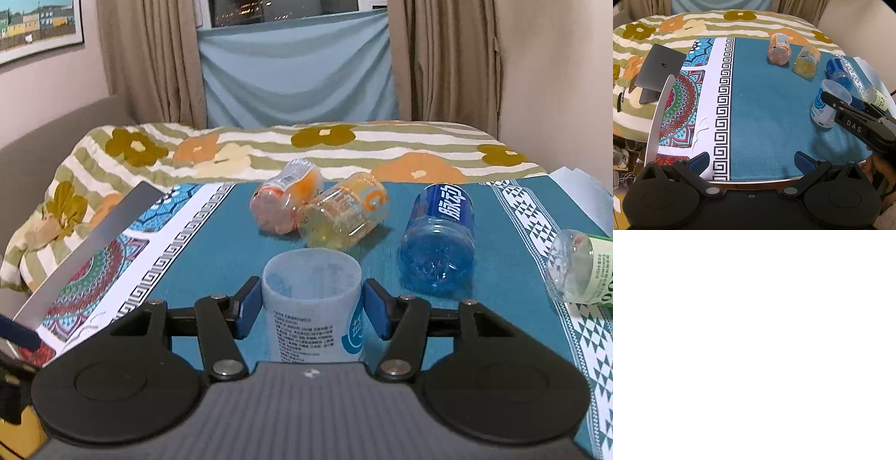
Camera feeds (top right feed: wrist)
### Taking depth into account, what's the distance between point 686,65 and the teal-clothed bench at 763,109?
222 mm

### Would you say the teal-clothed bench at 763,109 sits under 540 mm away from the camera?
yes

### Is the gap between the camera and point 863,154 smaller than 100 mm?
no

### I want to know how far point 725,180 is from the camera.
182 mm

